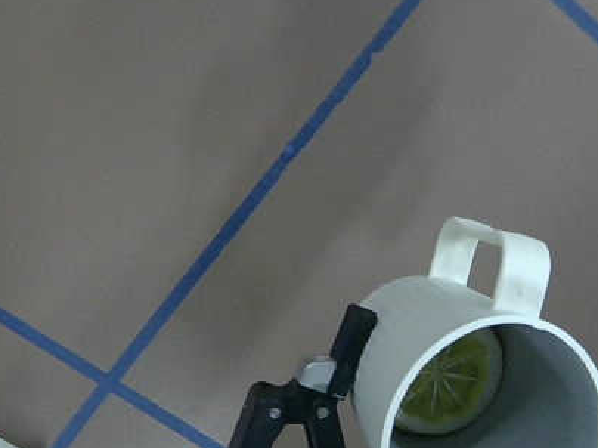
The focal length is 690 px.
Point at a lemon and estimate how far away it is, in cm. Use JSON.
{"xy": [458, 382], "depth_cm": 29.7}
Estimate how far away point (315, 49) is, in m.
0.439
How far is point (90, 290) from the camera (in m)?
0.466
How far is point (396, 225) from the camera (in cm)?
47.5
